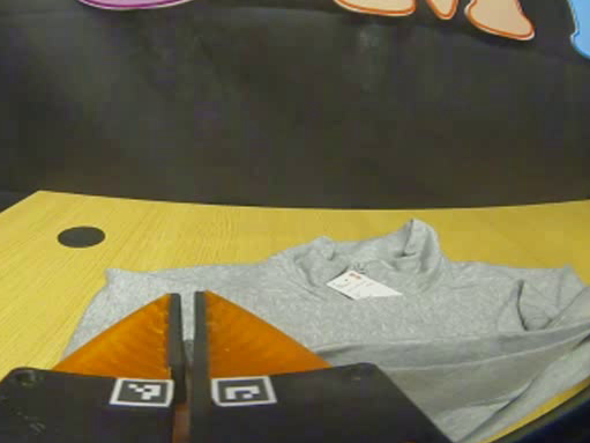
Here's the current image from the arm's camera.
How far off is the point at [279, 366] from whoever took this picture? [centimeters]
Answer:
about 10.3 cm
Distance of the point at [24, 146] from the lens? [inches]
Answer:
about 15.9 in
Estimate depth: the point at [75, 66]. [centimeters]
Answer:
about 37.0 cm
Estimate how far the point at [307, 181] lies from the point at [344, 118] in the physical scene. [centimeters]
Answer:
about 10.9 cm
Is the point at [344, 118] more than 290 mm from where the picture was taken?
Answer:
yes
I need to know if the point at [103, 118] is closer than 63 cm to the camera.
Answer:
yes
